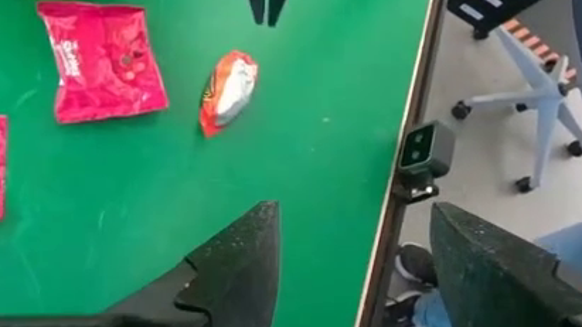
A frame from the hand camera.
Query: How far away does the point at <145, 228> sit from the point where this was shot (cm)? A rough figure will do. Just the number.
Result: 35
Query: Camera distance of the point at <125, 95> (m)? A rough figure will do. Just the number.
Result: 0.35
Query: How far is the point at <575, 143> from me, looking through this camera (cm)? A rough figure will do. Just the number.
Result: 181
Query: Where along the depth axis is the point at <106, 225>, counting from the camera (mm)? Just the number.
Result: 337
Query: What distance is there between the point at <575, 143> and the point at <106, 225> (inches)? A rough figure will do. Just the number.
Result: 77
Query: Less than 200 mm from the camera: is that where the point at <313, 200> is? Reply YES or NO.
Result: NO.
